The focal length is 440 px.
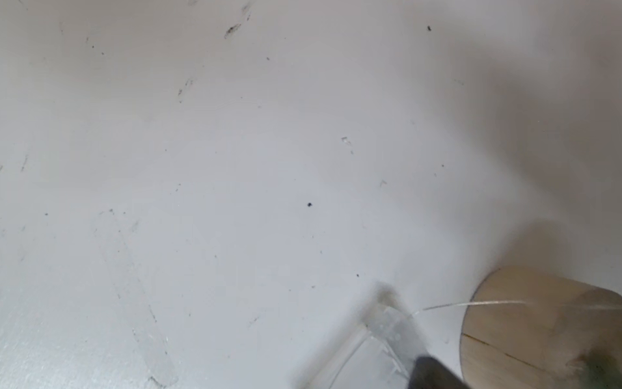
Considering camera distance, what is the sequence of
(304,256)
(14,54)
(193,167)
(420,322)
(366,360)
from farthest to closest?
(420,322), (366,360), (304,256), (193,167), (14,54)

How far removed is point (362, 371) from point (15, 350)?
19.1 centimetres

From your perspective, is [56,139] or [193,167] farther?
[193,167]

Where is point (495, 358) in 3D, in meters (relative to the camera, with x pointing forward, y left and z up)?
(0.315, -0.103, -0.088)

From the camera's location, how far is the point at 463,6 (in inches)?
12.27

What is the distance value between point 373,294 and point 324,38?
0.479 feet

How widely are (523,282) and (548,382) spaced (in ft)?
0.180

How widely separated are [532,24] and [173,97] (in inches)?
10.62

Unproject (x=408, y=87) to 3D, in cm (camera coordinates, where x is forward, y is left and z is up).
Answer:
(29.2, -5.7, 6.4)

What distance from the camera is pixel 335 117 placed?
0.264 meters

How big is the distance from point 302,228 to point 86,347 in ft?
0.420

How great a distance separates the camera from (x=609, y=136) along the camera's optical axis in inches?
15.91

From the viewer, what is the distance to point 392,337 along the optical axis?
288 mm

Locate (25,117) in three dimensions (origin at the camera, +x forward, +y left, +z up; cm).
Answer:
(17.0, 12.9, 3.2)

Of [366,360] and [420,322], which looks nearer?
[366,360]

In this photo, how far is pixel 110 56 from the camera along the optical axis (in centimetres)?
18.9

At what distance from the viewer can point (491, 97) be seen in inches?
13.05

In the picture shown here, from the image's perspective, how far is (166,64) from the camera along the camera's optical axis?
205mm

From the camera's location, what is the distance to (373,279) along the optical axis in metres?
0.289

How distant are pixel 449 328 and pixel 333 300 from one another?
0.302 feet

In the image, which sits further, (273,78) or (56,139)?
(273,78)

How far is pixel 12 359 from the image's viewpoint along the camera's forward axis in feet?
0.589

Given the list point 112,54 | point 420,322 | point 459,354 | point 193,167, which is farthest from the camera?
point 459,354
